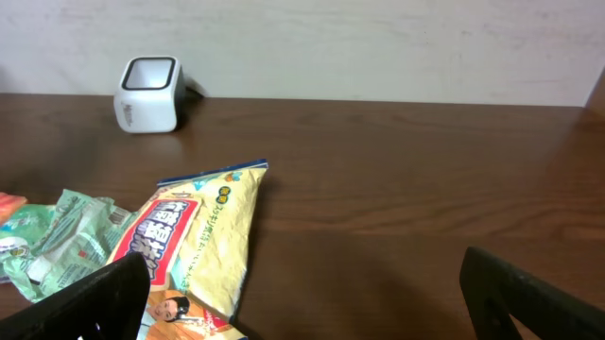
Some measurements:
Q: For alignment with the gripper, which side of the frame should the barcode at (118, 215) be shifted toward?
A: Right.
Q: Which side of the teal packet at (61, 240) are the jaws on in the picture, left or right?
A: Right.
